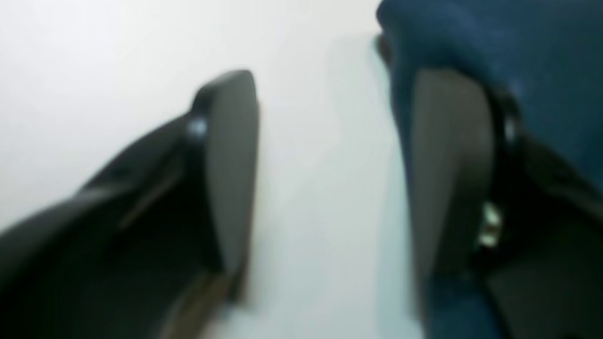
the spot at (84, 242) depth value ... 7 cm.
which nearer the spot at (93, 222) or the spot at (215, 242) ... The spot at (93, 222).
the spot at (199, 319) distance from viewpoint ... 12 cm.
the spot at (301, 28) vs the spot at (106, 206) farther ... The spot at (301, 28).
the spot at (106, 206) to the spot at (78, 97) straight line ... 6 cm.
depth of the spot at (78, 97) ... 12 cm.
3D dist the spot at (301, 28) to the spot at (215, 242) ... 7 cm.
